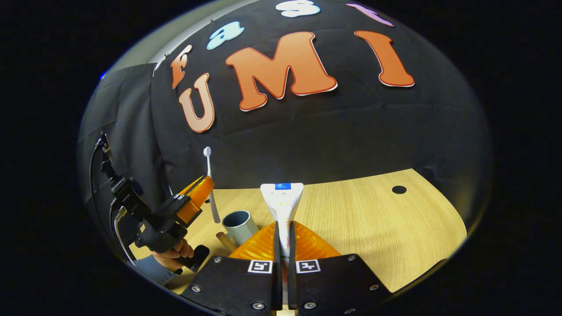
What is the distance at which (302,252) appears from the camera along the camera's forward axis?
82mm

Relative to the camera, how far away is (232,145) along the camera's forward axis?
575mm

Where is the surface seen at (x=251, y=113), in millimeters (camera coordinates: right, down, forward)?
(-116, -203, 486)

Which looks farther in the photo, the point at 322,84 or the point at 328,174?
the point at 328,174

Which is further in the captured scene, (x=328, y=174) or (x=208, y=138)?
(x=208, y=138)

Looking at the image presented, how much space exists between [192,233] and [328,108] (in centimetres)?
64.6

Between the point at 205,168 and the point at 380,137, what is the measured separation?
0.803m

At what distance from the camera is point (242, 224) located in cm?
24.4

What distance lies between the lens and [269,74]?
1.289 feet

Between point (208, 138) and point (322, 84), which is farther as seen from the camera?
point (208, 138)

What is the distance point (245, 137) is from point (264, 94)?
207 mm

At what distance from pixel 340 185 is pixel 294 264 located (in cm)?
42.9

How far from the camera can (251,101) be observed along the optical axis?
1.513 feet

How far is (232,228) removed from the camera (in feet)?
0.780

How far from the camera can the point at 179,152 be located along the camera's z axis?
26.81 inches

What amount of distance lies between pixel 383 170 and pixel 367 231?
29.5cm

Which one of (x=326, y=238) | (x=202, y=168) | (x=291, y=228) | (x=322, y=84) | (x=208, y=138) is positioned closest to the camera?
(x=291, y=228)

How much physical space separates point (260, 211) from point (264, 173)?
0.200 meters

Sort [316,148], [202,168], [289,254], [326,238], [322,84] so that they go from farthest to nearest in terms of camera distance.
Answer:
[202,168]
[316,148]
[322,84]
[326,238]
[289,254]

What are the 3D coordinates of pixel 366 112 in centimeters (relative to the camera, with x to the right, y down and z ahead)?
(26.4, -17.7, 35.7)

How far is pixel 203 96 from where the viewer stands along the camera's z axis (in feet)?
1.674

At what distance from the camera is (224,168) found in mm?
644

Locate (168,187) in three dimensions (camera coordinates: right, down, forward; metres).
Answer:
(-0.746, 0.190, 0.677)
